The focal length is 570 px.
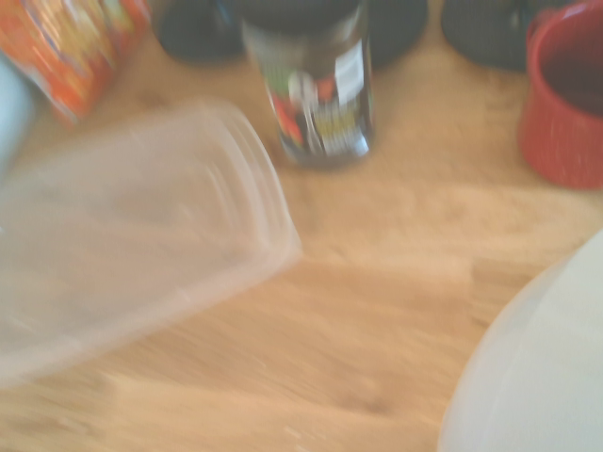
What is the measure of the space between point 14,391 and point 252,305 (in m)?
0.15

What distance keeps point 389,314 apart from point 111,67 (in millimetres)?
289

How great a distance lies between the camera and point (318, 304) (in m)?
0.34

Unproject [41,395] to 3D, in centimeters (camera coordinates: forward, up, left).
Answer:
(33.3, -10.1, 15.1)

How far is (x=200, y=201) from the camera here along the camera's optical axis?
0.38 metres

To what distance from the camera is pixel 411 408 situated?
11.99 inches

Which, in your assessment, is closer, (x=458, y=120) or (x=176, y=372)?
(x=176, y=372)

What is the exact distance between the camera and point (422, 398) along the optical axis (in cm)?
30.6

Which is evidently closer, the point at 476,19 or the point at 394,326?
the point at 394,326

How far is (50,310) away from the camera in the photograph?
0.36 m

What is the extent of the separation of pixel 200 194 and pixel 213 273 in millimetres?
61

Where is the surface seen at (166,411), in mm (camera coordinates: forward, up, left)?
(318, -106, 76)

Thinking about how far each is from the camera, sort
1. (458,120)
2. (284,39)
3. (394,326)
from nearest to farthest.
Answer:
(284,39) → (394,326) → (458,120)

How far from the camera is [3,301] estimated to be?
0.36 m

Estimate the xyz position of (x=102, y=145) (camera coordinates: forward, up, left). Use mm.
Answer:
(415, 55, 145)

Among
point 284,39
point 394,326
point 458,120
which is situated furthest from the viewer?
point 458,120

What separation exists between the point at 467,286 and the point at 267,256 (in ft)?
0.40

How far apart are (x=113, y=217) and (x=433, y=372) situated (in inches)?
9.00

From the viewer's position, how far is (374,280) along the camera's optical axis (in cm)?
34.0

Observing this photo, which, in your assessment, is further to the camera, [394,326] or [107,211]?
[107,211]

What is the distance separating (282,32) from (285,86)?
3.9 cm

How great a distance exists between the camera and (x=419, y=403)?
0.30 meters

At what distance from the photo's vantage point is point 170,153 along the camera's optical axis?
403mm
